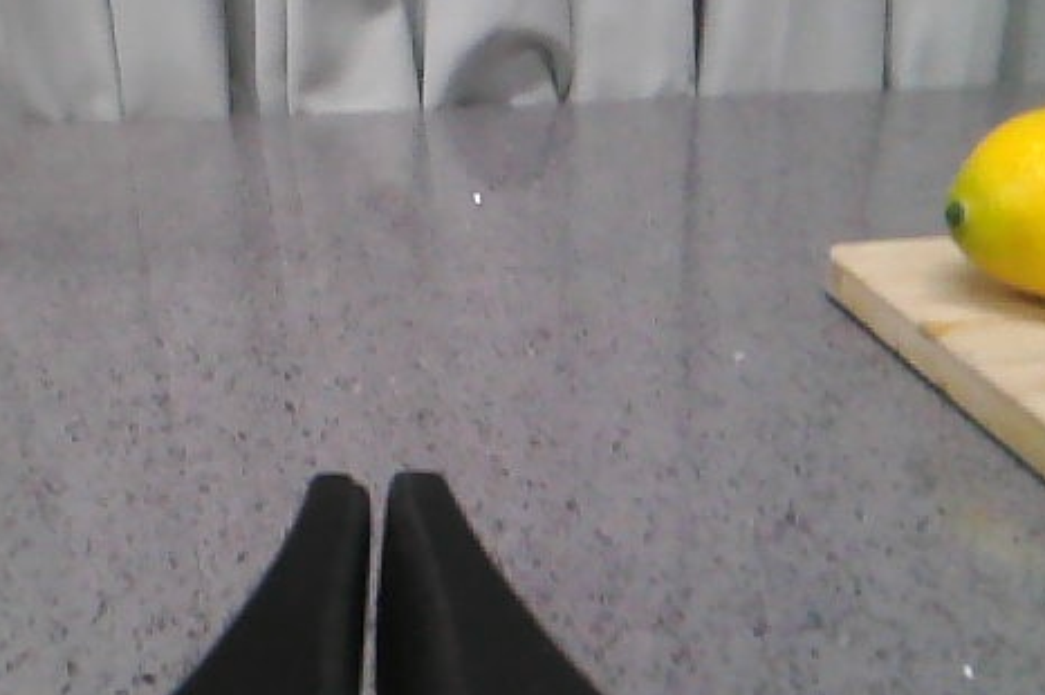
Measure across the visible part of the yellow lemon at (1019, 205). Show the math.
True size ~ 5.4 cm
Endpoints: (1019, 115), (1019, 288)
Size in pixels = 288 - 115 = 173 px
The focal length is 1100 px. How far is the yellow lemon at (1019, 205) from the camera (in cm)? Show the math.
Depth = focal length * true size / size in pixels = 1100 * 5.4 / 173 = 34.3 cm
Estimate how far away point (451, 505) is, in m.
0.103
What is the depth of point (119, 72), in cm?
73.8
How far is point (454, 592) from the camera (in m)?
0.088
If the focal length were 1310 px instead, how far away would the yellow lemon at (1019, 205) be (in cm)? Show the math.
Depth = focal length * true size / size in pixels = 1310 * 5.4 / 173 = 40.9 cm
